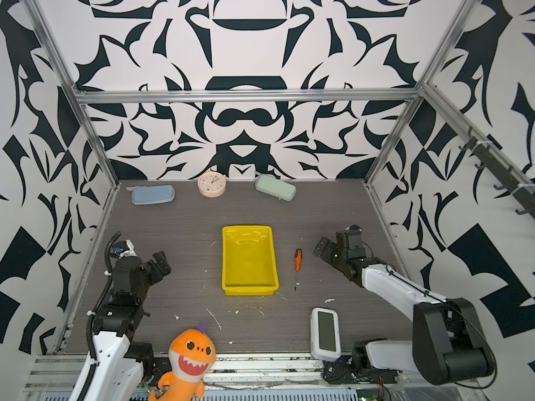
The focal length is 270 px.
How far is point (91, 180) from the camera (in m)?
1.108
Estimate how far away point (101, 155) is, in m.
1.137
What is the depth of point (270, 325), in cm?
84.2
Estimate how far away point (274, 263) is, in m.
0.899
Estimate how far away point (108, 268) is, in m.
0.578
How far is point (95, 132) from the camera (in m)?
1.080
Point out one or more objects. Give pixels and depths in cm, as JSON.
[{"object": "orange shark plush toy", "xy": [191, 352], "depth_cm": 70.6}, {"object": "blue zip case", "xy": [152, 193], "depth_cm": 115.1}, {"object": "pink round alarm clock", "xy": [211, 184], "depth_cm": 118.9}, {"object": "mint green zip case", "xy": [279, 188], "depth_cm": 118.3}]
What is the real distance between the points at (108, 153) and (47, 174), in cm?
35.9
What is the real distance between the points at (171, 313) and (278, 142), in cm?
77.5
